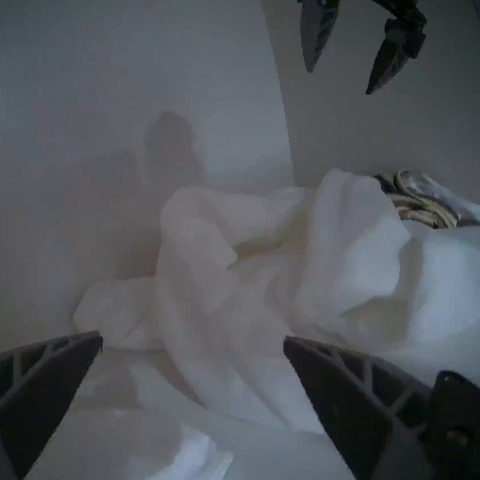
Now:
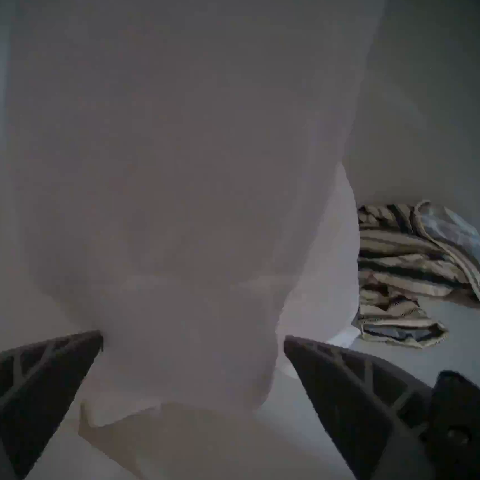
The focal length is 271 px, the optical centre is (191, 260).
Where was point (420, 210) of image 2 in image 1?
[402, 175]
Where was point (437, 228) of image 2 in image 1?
[417, 188]
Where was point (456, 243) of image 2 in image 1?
[434, 197]
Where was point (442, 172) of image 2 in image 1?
[419, 146]
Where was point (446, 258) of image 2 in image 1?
[426, 208]
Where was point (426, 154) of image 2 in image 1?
[405, 132]
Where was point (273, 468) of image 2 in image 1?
hidden
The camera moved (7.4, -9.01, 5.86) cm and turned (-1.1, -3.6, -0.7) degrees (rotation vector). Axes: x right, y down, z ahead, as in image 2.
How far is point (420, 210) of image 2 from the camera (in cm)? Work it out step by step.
Match in image 1: (402, 175)
Lens distortion: too large to triangulate
Depth ≈ 41.5 cm
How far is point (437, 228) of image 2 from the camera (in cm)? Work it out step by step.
Match in image 1: (417, 188)
Lens distortion: too large to triangulate
Depth ≈ 36.3 cm
